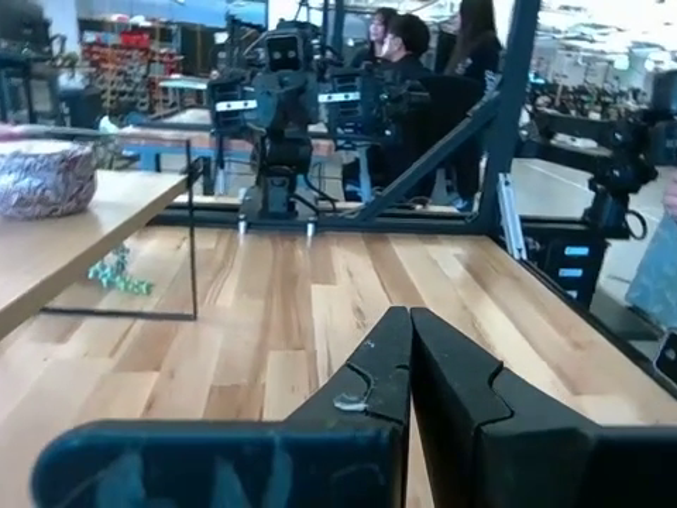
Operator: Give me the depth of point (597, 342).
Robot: ~48.4 centimeters
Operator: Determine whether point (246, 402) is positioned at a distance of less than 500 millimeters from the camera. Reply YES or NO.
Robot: YES
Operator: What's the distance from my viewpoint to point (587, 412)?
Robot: ~37.7 centimeters
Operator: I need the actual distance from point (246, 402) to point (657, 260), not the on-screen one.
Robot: ~286.7 centimeters
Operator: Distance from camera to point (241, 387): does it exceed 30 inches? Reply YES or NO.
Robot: NO
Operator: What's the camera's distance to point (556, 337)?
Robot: ~49.1 centimeters
